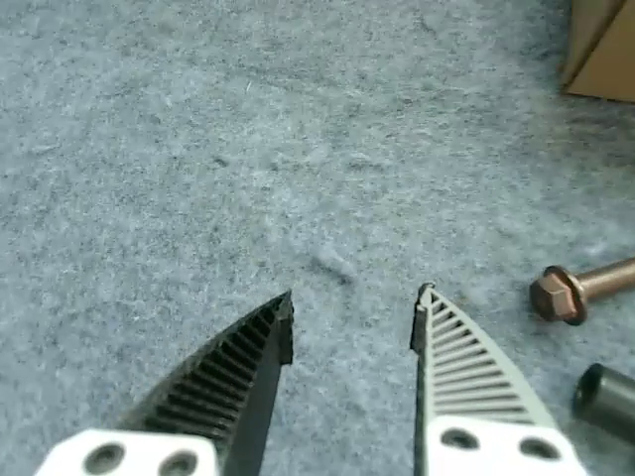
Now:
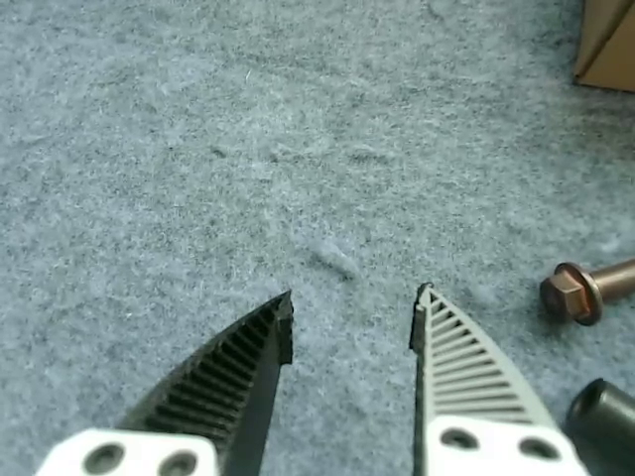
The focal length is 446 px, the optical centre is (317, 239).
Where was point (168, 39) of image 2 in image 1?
[171, 52]
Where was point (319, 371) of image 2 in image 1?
[320, 371]
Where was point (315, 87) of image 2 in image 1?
[313, 98]
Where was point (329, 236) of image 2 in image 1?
[328, 241]
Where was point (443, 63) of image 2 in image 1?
[435, 75]
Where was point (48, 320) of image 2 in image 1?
[58, 324]
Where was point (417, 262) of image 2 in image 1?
[412, 265]
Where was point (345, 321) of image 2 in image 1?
[344, 323]
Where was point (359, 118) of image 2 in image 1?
[356, 128]
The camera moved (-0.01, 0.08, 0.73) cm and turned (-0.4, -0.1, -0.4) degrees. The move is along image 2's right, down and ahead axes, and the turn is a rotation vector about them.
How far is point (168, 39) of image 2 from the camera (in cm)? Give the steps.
In image 1: (171, 52)
Lens distortion: small
Corrected for the turn = (171, 52) rotated by (0.4, 0.1, 0.4) degrees = (173, 47)
Shift in y = 47 - 39 = 8 px, too small to triangulate
Depth by eye: about 21.4 cm
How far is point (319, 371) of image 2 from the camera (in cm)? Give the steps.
In image 1: (320, 371)
Lens distortion: small
Corrected for the turn = (320, 371) rotated by (0.4, 0.1, 0.4) degrees = (320, 368)
Shift in y = 368 - 371 = -3 px, too small to triangulate
Depth by eye: about 15.0 cm
